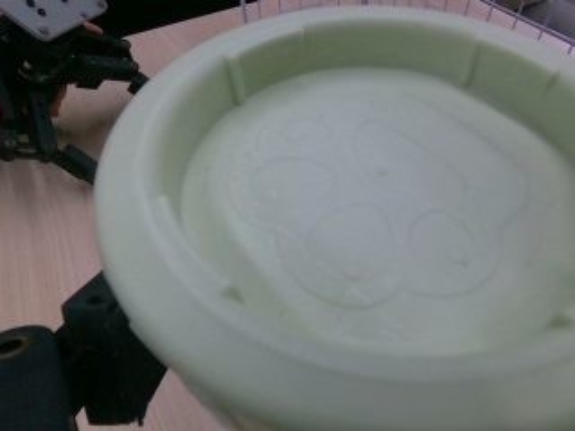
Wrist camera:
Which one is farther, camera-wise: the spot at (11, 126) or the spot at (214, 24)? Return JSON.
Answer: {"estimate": "spot at (214, 24)"}
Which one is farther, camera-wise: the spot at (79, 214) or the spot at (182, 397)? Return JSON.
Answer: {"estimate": "spot at (79, 214)"}
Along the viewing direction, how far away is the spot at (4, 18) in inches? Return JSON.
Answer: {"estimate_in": 10.8}
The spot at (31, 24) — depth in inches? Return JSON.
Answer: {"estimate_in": 10.3}
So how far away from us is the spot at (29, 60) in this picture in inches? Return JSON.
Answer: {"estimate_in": 11.7}
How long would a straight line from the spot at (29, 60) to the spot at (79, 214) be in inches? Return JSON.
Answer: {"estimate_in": 4.5}
